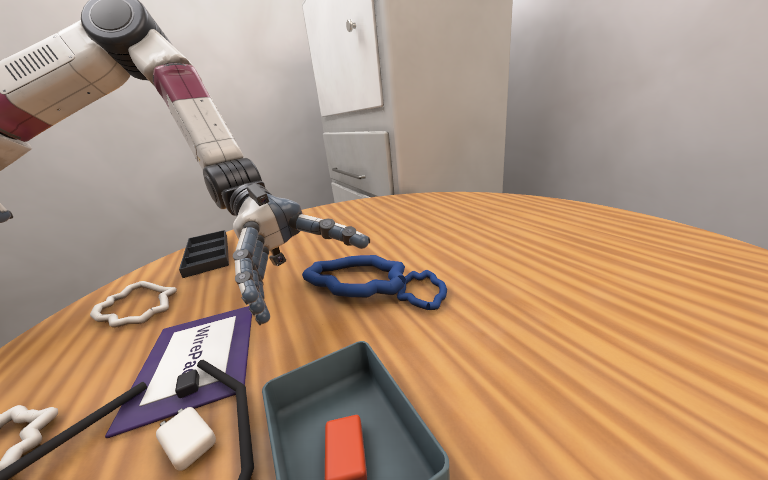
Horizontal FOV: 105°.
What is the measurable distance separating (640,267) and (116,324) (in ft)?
2.775

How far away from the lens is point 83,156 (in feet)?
4.991

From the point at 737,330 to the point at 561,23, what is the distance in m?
1.384

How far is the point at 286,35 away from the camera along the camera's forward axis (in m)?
1.775

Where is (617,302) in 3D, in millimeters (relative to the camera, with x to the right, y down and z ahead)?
(320, 86, 402)

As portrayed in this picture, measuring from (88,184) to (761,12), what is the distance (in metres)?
2.727

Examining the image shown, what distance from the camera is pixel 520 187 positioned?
5.293ft

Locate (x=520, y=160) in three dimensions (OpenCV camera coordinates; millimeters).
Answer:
(730, -425, 1569)

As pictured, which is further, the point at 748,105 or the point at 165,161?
the point at 165,161

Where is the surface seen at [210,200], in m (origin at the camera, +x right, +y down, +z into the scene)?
(-1.093, -0.249, 1.847)

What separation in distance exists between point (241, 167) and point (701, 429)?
0.601 metres

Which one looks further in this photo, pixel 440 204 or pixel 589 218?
pixel 440 204

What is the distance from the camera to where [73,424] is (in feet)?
1.025

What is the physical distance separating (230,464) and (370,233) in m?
0.537

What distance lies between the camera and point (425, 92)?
1.005 metres

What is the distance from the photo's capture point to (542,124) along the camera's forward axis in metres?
1.410

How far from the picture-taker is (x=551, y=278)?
47.2 centimetres

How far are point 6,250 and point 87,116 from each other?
2.620ft

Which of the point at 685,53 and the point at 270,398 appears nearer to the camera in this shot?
the point at 270,398

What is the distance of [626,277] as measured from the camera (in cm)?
45.4

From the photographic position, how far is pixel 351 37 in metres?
1.067

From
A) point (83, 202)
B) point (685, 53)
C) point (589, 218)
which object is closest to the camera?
point (589, 218)

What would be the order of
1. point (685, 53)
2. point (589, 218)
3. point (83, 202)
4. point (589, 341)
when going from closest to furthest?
point (589, 341) → point (589, 218) → point (685, 53) → point (83, 202)
